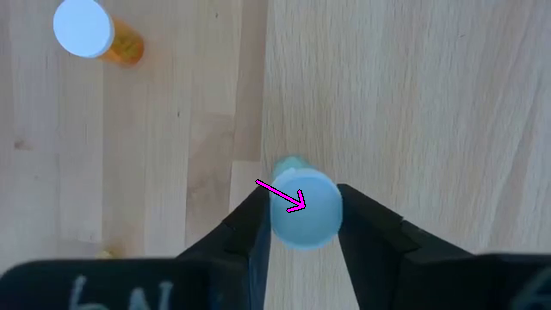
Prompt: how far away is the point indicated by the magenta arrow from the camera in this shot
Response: Somewhere near 0.098 m.

